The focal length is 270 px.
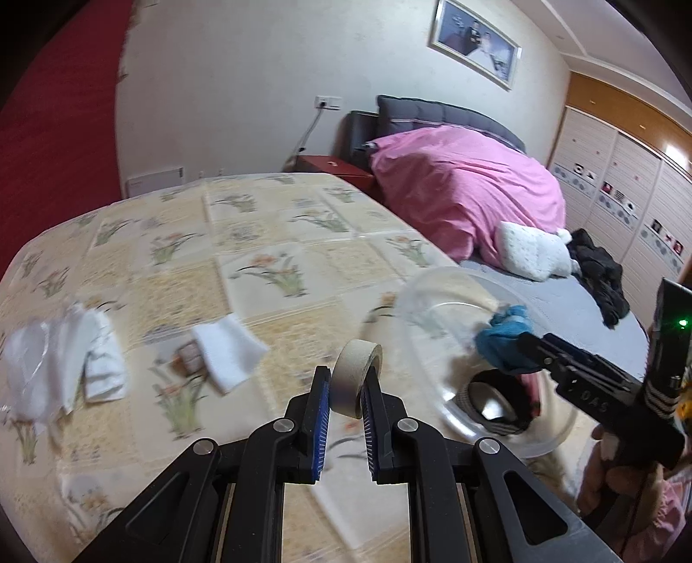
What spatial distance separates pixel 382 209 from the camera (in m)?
0.460

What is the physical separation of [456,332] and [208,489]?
0.863ft

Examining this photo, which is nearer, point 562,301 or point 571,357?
point 571,357

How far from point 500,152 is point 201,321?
5.600 feet

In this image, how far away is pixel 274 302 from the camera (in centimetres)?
24.6

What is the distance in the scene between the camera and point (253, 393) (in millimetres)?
177

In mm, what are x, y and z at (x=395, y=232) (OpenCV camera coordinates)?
(74, -113, 401)

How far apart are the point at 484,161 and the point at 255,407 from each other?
4.607 ft

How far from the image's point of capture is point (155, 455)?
12.2cm

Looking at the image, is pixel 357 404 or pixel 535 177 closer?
pixel 357 404

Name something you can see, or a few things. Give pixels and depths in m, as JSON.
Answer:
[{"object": "tape roll", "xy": [356, 368], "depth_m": 0.113}]

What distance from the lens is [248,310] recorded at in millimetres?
232

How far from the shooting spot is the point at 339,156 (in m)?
1.630

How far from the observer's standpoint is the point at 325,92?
1.301 metres

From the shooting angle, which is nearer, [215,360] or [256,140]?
[215,360]

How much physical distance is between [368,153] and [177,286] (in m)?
1.517

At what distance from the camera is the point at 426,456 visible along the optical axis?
2.46 inches

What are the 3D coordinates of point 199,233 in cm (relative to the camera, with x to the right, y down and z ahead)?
(-19.4, -9.4, 30.3)
